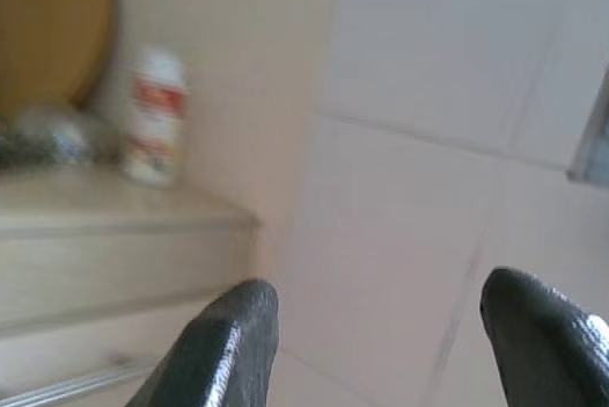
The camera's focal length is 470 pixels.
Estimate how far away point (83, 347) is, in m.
0.40
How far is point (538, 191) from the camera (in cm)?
38.2
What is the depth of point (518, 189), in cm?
39.1
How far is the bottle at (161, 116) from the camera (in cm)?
51.4
